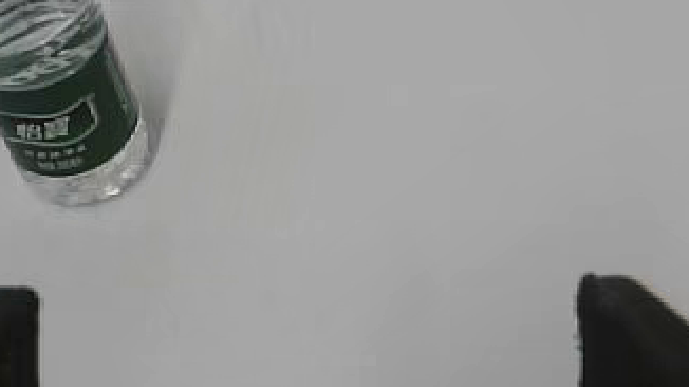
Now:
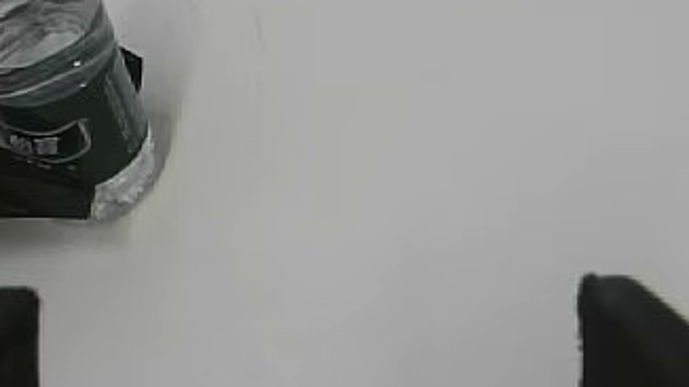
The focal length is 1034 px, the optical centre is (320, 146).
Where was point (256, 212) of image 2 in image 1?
[248, 201]
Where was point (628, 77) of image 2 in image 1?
[619, 68]
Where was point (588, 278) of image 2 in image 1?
on the gripper
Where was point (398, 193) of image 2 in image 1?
[389, 182]
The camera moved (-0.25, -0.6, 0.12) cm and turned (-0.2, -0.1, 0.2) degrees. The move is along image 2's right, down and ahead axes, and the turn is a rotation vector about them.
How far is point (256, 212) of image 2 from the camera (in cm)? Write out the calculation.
Match in image 1: (248, 201)
Lens distortion: small
With the camera's turn undone = (248, 201) rotated by (0.2, 0.1, -0.2) degrees = (250, 198)
Disparity in y = 198 − 212 = -14 px
Pixels from centre = 198 − 146 = 52 px
Depth = (focal length × move down − pixels from centre × move ahead) / disparity = (1034 × (-0.6) − 52 × 0.12) / (-14) = (-620.4 − 6.24) / (-14) = -626.64 / (-14) = 44.8 cm
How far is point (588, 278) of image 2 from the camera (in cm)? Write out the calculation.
Match in image 1: it moves with the camera, so can't triangulate
Estimated depth ≈ 40.8 cm
